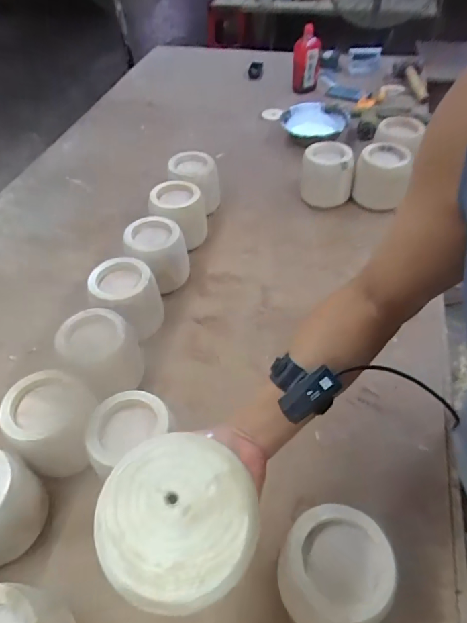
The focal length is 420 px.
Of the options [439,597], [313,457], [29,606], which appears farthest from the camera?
[313,457]

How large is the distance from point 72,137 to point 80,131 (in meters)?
0.03

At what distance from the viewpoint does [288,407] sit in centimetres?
45.9

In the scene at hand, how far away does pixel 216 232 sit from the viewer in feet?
3.44

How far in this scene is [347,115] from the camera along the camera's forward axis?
49.50 inches

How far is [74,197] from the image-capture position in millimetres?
1173

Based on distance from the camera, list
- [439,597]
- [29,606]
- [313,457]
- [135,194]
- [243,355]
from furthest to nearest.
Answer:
[135,194]
[243,355]
[313,457]
[439,597]
[29,606]

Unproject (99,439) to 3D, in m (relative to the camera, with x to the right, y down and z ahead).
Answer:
(-0.190, 0.181, 0.602)

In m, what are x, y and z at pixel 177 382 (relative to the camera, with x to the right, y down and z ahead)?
(-0.108, 0.137, 0.816)

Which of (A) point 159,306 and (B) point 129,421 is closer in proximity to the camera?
(B) point 129,421

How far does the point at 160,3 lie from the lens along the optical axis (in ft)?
7.37

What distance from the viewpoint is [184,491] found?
0.36m

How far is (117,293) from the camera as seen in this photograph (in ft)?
2.57

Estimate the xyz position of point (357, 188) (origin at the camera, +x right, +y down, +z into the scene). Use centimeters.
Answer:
(30.6, -30.3, 104.9)

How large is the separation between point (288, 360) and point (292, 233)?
604 mm

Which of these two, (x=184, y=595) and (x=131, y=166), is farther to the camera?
(x=131, y=166)

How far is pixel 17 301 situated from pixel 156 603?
703 mm

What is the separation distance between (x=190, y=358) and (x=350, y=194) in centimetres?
58.0

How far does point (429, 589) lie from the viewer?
1.879 feet

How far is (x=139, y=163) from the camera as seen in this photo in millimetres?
1307

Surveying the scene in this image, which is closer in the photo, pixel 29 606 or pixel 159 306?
pixel 29 606

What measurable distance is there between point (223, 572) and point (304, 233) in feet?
2.72

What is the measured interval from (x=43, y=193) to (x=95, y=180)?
148 millimetres
